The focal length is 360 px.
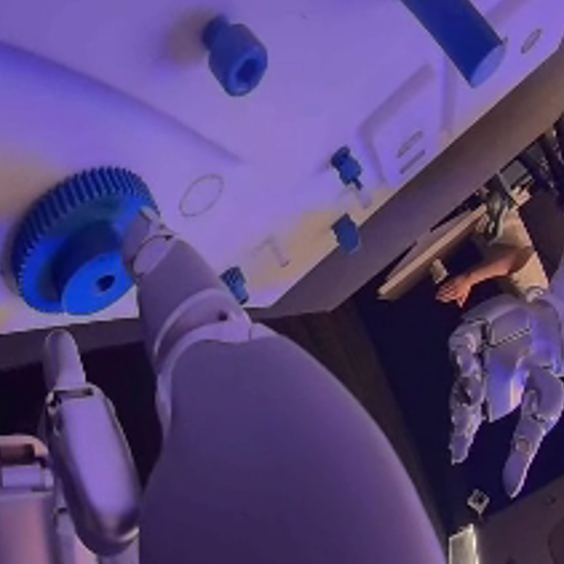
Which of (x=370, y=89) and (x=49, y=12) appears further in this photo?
(x=370, y=89)

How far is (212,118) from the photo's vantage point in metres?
0.11

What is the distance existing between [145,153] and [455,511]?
2782 millimetres

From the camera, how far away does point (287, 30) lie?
10.4 cm

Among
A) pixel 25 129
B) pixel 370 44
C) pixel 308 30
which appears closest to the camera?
pixel 25 129

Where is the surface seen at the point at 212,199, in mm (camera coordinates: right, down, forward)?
(-32, -32, 173)

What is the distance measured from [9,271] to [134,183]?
0.177ft

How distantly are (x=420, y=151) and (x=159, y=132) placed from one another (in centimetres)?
22.8

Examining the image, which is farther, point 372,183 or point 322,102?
point 372,183

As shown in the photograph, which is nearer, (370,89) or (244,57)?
(244,57)

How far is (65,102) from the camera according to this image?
83 mm

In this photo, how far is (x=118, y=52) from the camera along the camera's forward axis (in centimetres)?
7.3

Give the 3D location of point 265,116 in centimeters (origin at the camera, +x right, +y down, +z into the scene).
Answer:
(-0.4, -4.9, 13.3)

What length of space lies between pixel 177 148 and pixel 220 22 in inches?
2.04

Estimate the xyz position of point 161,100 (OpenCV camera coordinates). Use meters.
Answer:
(-0.030, -0.041, 0.093)

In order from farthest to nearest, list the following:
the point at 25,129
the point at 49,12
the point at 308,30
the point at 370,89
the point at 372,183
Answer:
the point at 372,183 → the point at 370,89 → the point at 308,30 → the point at 25,129 → the point at 49,12

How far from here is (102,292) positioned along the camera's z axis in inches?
4.92

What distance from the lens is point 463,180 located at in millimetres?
536

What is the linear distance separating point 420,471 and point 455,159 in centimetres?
230.1

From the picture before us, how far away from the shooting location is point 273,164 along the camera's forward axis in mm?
185

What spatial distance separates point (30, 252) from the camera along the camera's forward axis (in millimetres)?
97

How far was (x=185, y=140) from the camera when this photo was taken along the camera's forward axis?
0.13 meters

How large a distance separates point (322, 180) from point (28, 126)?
0.600 feet
